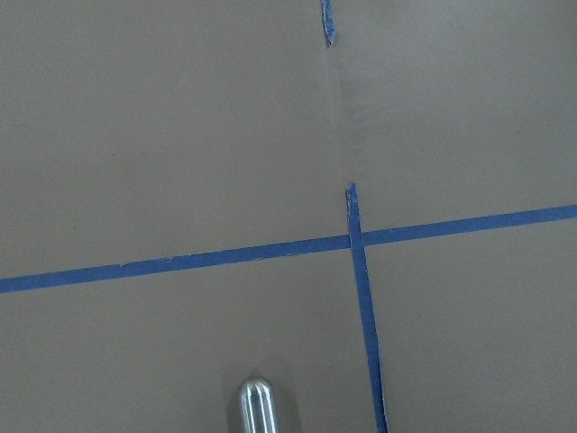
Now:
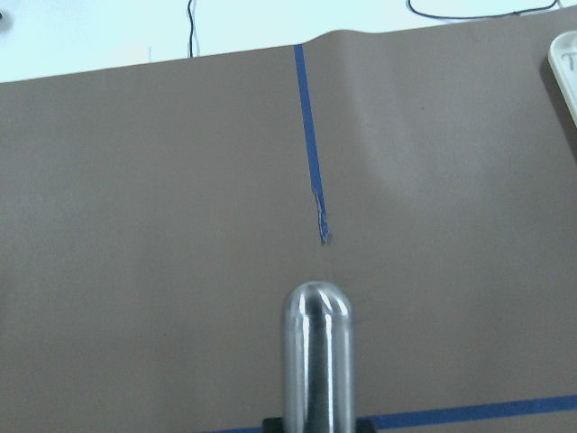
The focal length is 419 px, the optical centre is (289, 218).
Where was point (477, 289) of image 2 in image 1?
[497, 98]
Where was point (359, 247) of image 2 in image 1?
[370, 50]
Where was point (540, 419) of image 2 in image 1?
[545, 226]
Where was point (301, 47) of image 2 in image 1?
out of view
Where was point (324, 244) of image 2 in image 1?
[329, 46]
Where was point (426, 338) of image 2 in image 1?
[441, 152]
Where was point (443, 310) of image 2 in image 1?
[460, 122]
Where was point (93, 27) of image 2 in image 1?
out of view
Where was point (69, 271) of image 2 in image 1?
[7, 81]
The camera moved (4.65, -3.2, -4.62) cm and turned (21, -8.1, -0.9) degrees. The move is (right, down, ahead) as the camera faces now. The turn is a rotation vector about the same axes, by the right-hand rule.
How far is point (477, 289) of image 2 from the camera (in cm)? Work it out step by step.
Same point in image 1: (497, 98)
Lens distortion: small
With the camera's turn undone = (497, 98) rotated by (-21, 8.1, 0.9) degrees = (569, 256)
Disparity in x = 569 - 477 = 92 px
Pixels from centre = 569 - 289 = 280 px
Depth = (focal length * move right - pixels from centre * move ahead) / disparity = (419 * 4.65 - 280 * (-4.62)) / 92 = (1948.35 - (-1293.6)) / 92 = 3241.95 / 92 = 35.2 cm
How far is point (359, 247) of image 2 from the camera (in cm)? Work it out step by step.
Same point in image 1: (370, 50)
Lens distortion: small
With the camera's turn undone = (370, 50) rotated by (-21, 8.1, 0.9) degrees = (427, 211)
Disparity in x = 427 - 359 = 68 px
Pixels from centre = 427 - 289 = 138 px
Depth = (focal length * move right - pixels from centre * move ahead) / disparity = (419 * 4.65 - 138 * (-4.62)) / 68 = (1948.35 - (-637.56)) / 68 = 2585.91 / 68 = 38.0 cm
